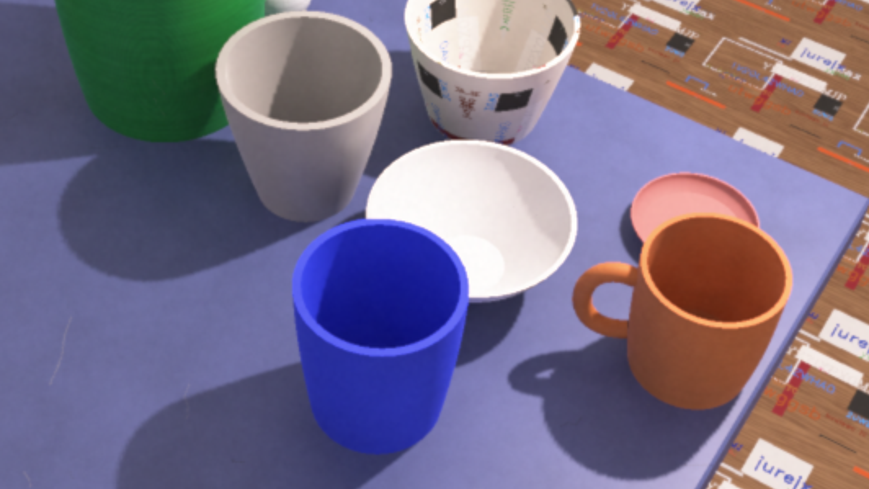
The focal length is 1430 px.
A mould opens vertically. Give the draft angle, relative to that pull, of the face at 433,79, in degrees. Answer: 12 degrees.
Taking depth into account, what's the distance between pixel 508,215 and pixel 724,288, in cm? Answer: 12.4 cm.
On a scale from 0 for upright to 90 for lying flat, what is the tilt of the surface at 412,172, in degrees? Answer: 31 degrees.
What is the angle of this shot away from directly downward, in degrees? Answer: 41 degrees.
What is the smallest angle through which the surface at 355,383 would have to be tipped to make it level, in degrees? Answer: 87 degrees.
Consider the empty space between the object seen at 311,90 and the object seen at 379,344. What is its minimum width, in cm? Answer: 6.5 cm.
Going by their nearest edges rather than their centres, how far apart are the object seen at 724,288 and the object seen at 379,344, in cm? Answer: 6.6 cm.
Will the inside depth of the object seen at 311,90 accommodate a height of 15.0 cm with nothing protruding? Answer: Nope.
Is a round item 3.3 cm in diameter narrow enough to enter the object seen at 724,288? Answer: Yep.
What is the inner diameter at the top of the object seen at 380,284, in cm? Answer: 7.4 cm.
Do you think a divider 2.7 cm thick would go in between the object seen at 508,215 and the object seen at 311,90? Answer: Nope.
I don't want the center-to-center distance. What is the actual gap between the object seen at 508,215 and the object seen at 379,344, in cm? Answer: 0.7 cm.
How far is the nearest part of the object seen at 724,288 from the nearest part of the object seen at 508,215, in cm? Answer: 1.5 cm.
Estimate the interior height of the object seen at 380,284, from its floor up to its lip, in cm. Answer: 8.6 cm.
